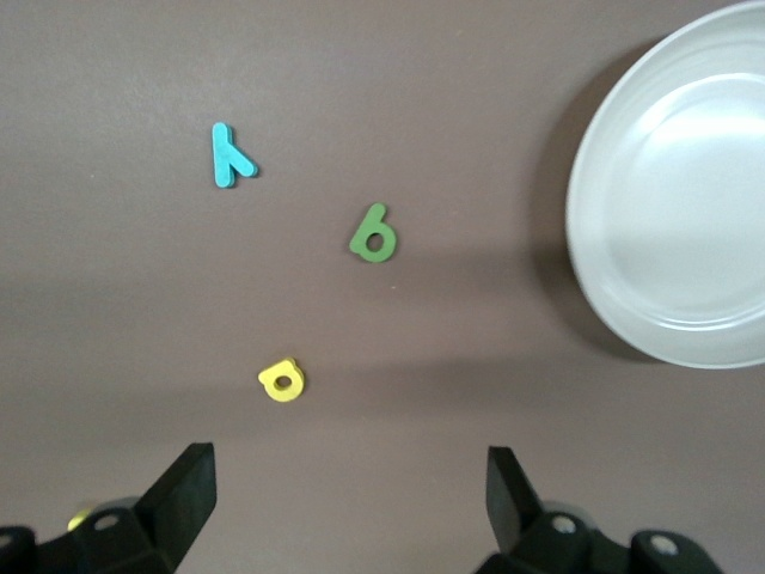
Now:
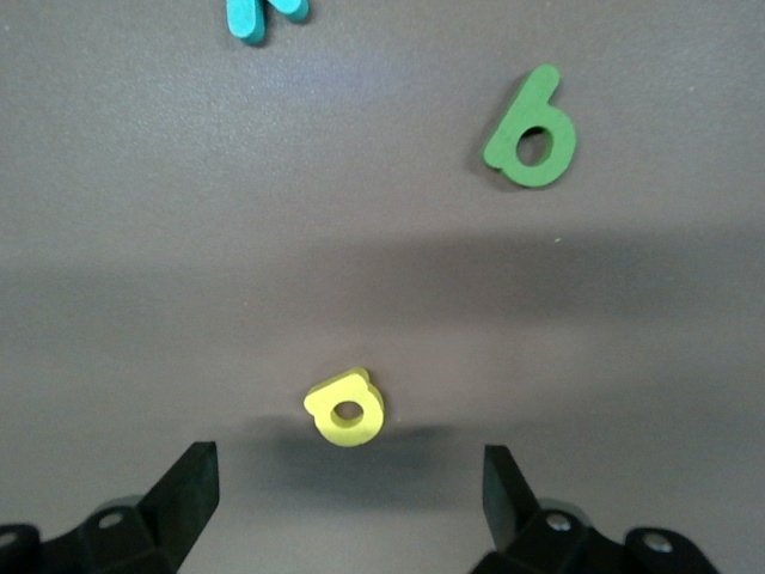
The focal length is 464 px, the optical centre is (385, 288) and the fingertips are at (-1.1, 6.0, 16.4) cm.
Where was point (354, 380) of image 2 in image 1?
[286, 364]
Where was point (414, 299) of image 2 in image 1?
[317, 319]
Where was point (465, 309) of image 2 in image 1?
[345, 323]
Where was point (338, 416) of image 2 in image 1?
[277, 384]
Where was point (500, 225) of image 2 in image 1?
[361, 280]
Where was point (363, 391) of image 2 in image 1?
[292, 370]
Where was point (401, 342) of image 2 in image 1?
[311, 342]
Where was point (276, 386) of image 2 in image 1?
[242, 368]
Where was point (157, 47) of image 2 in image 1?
[175, 188]
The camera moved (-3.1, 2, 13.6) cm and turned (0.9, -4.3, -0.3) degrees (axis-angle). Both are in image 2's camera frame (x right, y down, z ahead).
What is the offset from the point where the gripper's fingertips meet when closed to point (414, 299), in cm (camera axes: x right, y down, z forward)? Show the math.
Match in image 1: (317, 319)
Lens distortion: small
Corrected for the turn = (317, 319) rotated by (-0.9, 4.3, 0.3) degrees = (352, 326)
Shift in x = 352 - 414 = -62 px
Pixels from centre = 352 - 385 = -33 px
Depth = (focal length * move right - pixels from centre * move ahead) / shift = (464 * (-3.1) - (-33) * 13.6) / (-62) = (-1438.4 - (-448.8)) / (-62) = -989.6 / (-62) = 16.0 cm
Right of the camera = (x - centre x) * depth / focal length = (414 - 385) * 16.0 / 464 = 1.0 cm
Down from the camera = (y - centre y) * depth / focal length = (299 - 288) * 16.0 / 464 = 0.4 cm
Offset = (right, down, depth) - fingertips = (1.0, 0.4, 16.0) - (-1.1, 6.0, 16.4) = (2.1, -5.6, -0.4) cm
Would the fingertips close on that exact spot? no
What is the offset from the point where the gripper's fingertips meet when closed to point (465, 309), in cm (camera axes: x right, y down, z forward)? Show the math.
Match in image 1: (345, 323)
Lens distortion: small
Corrected for the turn = (345, 323) rotated by (-0.9, 4.3, 0.3) degrees = (380, 330)
Shift in x = 380 - 465 = -85 px
Pixels from centre = 380 - 385 = -5 px
Depth = (focal length * move right - pixels from centre * move ahead) / shift = (464 * (-3.1) - (-5) * 13.6) / (-85) = (-1438.4 - (-68)) / (-85) = -1370.4 / (-85) = 16.1 cm
Right of the camera = (x - centre x) * depth / focal length = (465 - 385) * 16.1 / 464 = 2.8 cm
Down from the camera = (y - centre y) * depth / focal length = (309 - 288) * 16.1 / 464 = 0.7 cm
Offset = (right, down, depth) - fingertips = (2.8, 0.7, 16.1) - (-1.1, 6.0, 16.4) = (3.9, -5.3, -0.3) cm
Would the fingertips close on that exact spot? no
